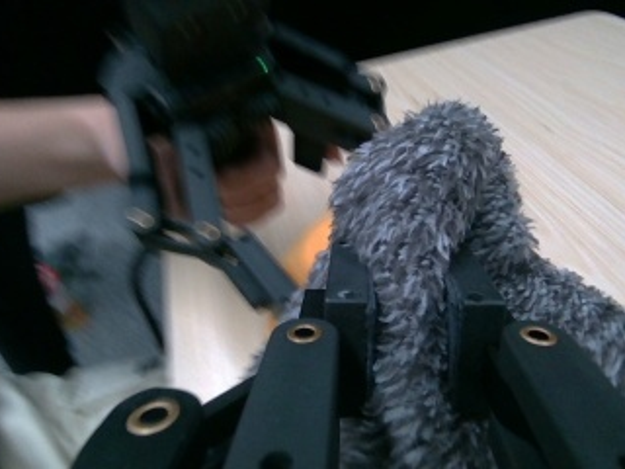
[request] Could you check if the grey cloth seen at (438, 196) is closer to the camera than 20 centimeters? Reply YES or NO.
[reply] YES.
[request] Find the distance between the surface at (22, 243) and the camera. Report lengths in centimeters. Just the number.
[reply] 41.9
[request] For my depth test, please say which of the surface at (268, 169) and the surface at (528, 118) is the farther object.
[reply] surface at (528, 118)
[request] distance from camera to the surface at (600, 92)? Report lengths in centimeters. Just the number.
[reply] 39.6
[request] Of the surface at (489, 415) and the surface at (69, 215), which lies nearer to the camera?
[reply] surface at (489, 415)
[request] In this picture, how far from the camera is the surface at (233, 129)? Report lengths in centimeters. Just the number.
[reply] 18.6
